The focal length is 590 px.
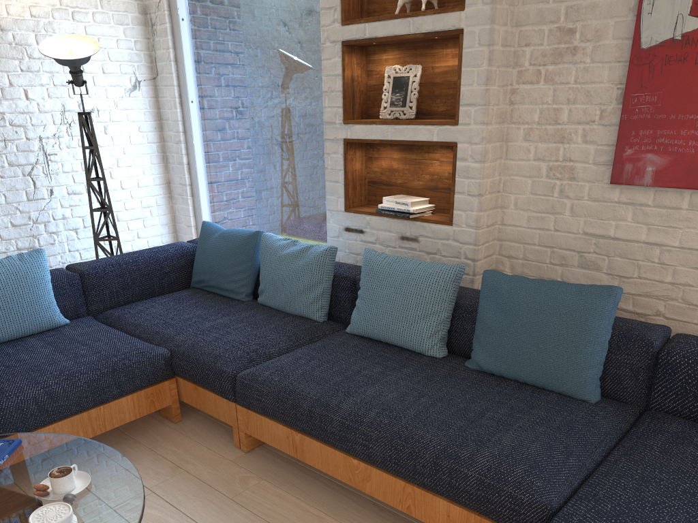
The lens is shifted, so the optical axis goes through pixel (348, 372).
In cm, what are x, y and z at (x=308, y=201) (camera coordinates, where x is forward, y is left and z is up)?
(375, 26, 108)

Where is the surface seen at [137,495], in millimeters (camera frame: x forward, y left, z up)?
(1710, 609, -355)

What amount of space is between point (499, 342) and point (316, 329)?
99cm

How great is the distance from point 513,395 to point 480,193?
1.00 metres

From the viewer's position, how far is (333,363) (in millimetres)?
2517

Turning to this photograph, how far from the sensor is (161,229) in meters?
4.58

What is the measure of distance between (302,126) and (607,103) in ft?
6.01

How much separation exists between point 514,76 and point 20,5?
9.68 feet

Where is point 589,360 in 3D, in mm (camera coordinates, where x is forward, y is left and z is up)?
(2128, -863, 42)

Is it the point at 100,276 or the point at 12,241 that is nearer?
the point at 100,276

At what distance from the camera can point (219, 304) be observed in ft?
10.9

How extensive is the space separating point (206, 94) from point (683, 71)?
9.92 ft

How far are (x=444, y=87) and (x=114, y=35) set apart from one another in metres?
2.48

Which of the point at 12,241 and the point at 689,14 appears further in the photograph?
the point at 12,241

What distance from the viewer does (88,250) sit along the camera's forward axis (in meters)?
4.19

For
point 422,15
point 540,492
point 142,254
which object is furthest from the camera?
point 142,254

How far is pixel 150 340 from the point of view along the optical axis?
2936mm

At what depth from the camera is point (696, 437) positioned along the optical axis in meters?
1.93

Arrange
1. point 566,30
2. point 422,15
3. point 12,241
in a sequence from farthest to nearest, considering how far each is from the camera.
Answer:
point 12,241 → point 422,15 → point 566,30

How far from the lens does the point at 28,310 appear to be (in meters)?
2.86

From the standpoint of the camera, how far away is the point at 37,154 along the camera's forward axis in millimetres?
3783

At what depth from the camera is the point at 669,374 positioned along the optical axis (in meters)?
2.10
